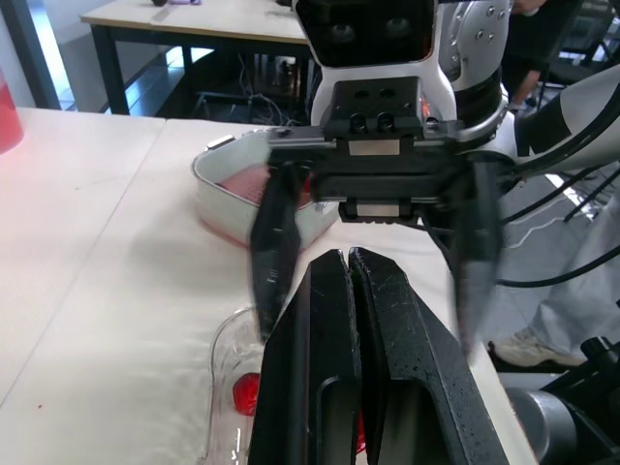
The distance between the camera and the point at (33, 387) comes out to 11.1 inches.
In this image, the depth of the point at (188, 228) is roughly 17.3 inches.
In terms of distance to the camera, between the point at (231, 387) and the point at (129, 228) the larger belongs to the point at (129, 228).
